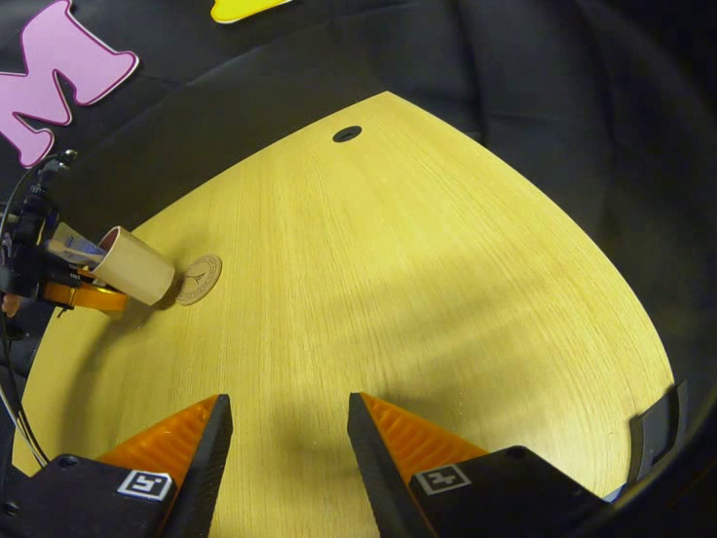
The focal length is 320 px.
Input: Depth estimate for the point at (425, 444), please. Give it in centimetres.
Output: 10.0
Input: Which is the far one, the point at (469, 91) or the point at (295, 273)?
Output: point at (469, 91)
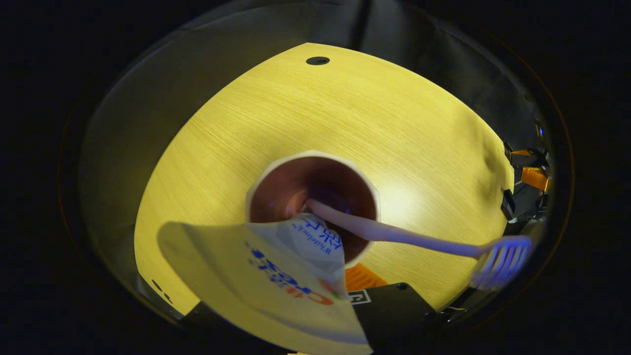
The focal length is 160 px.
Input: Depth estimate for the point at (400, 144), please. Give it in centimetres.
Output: 19.3
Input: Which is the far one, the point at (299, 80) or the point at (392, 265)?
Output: point at (299, 80)
